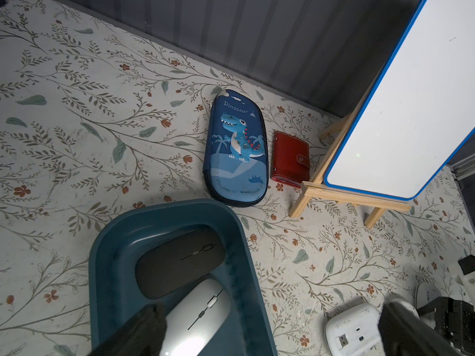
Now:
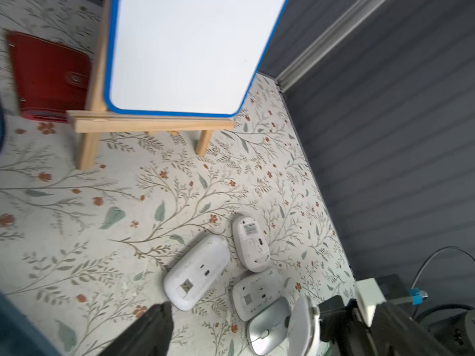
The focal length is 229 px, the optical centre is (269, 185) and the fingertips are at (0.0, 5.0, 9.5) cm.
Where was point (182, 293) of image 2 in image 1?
[338, 345]
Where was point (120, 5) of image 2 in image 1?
[357, 124]
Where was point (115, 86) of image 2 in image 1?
[333, 170]
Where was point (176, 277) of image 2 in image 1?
[336, 328]
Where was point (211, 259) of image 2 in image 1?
[366, 327]
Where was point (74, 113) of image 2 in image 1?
[305, 183]
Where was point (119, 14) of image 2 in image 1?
[354, 128]
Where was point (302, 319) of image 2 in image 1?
out of view
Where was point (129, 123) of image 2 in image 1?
[334, 194]
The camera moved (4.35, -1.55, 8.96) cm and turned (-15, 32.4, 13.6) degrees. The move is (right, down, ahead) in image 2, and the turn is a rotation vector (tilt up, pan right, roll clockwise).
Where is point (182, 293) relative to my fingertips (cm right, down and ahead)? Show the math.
In image 1: (338, 345)
Lens distortion: small
Without the rotation = (338, 345) rotated by (15, -32.4, -13.6) degrees = (229, 261)
Parallax in x = 229 - 182 = 47 px
Pixels from centre = 229 - 269 = -40 px
Depth = (focal length * move right - pixels from centre * move ahead) / parallax = (229 * 4.35 - (-40) * 8.96) / 47 = (996.15 - (-358.4)) / 47 = 1354.55 / 47 = 28.8 cm
Right of the camera: about -11.0 cm
Down from the camera: about 12.8 cm
From the fingertips = (right, down, depth) - fingertips = (-11.0, 12.8, 28.8) - (0.0, 5.0, 9.5) = (-11.0, 7.8, 19.3) cm
Would the fingertips close on that exact spot? no
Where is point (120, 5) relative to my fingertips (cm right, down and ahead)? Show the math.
In image 1: (357, 124)
Lens distortion: small
Without the rotation = (357, 124) rotated by (15, -32.4, -13.6) degrees = (200, 51)
Parallax in x = 200 - 120 = 80 px
Pixels from centre = 200 - 269 = -69 px
Depth = (focal length * move right - pixels from centre * move ahead) / parallax = (229 * 4.35 - (-69) * 8.96) / 80 = (996.15 - (-618.24)) / 80 = 1614.39 / 80 = 20.2 cm
Right of the camera: about -13.2 cm
Down from the camera: about -14.9 cm
From the fingertips = (right, down, depth) - fingertips = (-13.2, -14.9, 20.2) - (0.0, 5.0, 9.5) = (-13.2, -19.9, 10.7) cm
Would the fingertips close on that exact spot? no
